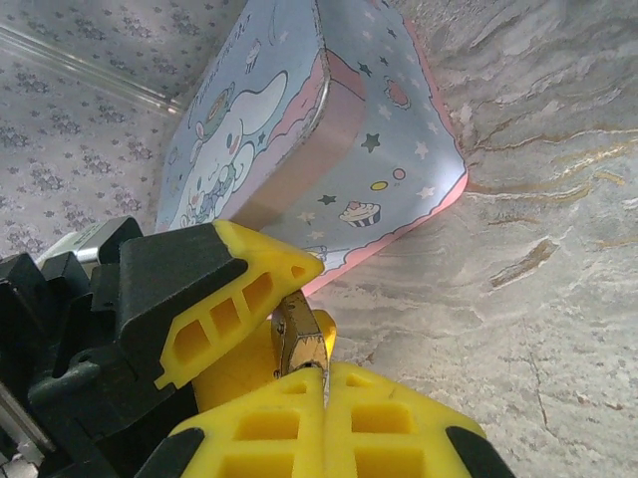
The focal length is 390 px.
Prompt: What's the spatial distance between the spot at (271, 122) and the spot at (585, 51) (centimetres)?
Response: 10.9

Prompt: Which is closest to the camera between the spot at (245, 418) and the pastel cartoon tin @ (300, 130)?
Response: spot at (245, 418)

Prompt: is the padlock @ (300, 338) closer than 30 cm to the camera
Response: Yes

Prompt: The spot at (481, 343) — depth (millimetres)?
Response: 134

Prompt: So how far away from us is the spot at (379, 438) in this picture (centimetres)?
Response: 6.1

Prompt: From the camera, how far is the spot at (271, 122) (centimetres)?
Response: 13.8

